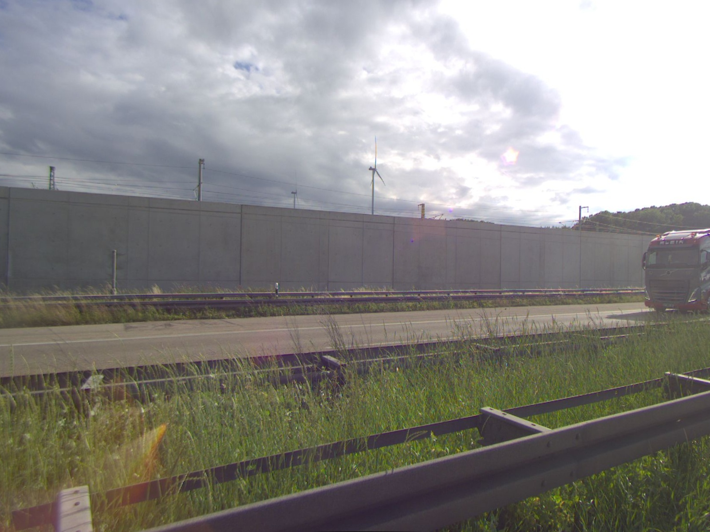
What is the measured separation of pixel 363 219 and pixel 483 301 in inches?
356

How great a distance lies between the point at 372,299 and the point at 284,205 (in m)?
8.11

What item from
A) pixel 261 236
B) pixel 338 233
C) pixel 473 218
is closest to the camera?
pixel 261 236

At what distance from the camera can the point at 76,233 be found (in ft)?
67.8

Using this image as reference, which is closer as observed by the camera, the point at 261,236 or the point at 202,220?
the point at 202,220

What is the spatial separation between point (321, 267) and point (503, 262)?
51.2 feet

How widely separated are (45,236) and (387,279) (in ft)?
60.3

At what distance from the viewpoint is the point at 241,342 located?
9679mm

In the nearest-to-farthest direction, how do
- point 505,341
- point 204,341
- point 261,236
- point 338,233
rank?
point 505,341
point 204,341
point 261,236
point 338,233

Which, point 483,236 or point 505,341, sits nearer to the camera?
point 505,341

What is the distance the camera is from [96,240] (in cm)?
2104

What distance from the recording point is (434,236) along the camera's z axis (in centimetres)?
3077

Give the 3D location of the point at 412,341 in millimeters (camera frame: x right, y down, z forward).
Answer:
(1311, 1645, 9889)

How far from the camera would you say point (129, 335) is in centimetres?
1110

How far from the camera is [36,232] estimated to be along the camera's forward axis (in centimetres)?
1997

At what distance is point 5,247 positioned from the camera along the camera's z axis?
63.8ft

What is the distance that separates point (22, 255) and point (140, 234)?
469 centimetres

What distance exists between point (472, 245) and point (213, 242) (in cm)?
1860

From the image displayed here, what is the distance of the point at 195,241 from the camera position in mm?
23130

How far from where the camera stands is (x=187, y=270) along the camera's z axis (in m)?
23.0

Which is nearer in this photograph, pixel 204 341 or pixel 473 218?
pixel 204 341

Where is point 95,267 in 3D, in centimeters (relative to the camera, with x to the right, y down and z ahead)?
(-1225, 8, 2106)

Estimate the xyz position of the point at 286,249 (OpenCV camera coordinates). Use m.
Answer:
(-3.96, -0.92, 25.45)
